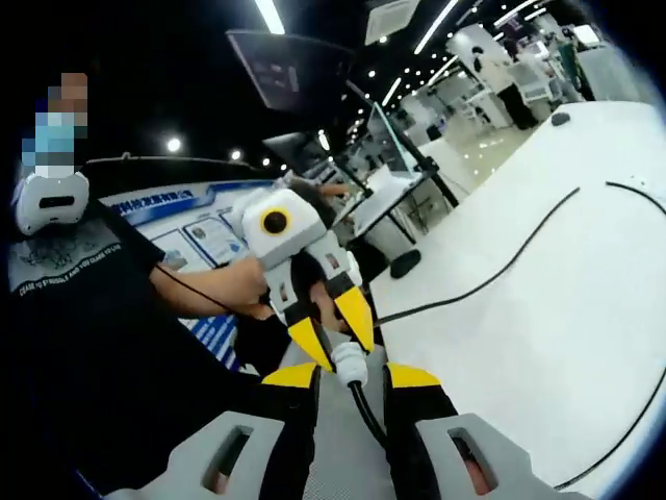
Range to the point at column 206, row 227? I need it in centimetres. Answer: about 189.1 centimetres
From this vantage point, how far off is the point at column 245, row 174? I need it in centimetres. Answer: about 321.3 centimetres
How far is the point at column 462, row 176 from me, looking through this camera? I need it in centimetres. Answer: about 176.1 centimetres
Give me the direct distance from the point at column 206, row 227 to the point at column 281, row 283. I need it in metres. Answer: about 2.169 metres
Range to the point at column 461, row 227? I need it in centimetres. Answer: about 50.0 centimetres
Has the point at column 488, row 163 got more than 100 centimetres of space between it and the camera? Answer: yes
